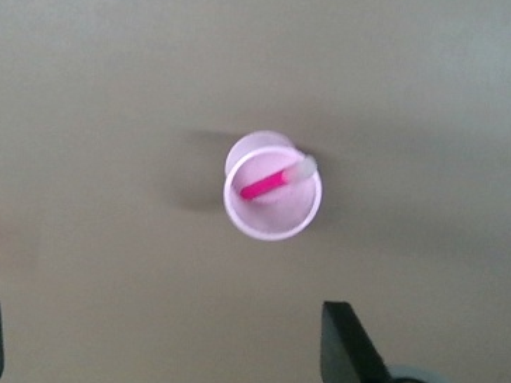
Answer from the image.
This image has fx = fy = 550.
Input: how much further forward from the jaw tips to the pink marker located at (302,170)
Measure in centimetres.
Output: About 33 cm along the axis.
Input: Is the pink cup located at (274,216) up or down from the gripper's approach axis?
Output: Move the gripper down.
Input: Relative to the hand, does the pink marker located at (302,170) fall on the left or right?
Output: The answer is right.
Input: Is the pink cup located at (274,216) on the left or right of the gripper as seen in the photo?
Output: The answer is right.
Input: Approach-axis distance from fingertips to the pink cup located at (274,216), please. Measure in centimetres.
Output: I'd say 40 cm.
